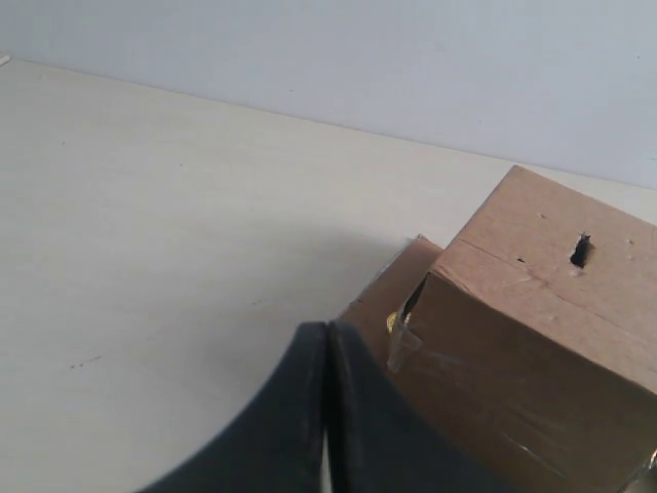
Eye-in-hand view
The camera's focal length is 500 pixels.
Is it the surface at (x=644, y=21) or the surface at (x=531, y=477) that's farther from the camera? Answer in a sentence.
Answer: That's the surface at (x=644, y=21).
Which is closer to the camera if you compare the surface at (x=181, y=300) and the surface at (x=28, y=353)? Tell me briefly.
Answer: The surface at (x=28, y=353), I think.
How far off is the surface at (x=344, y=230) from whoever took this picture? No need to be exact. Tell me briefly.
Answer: 476 mm, roughly.
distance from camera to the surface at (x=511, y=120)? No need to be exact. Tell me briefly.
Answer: Roughly 672 mm from the viewpoint.
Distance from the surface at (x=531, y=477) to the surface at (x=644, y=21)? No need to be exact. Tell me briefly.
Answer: Roughly 539 mm in a straight line.
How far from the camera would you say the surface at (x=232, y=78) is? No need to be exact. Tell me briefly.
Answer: Estimated at 649 mm.
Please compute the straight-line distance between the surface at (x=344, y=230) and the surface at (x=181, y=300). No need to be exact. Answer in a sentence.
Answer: It's about 173 mm.
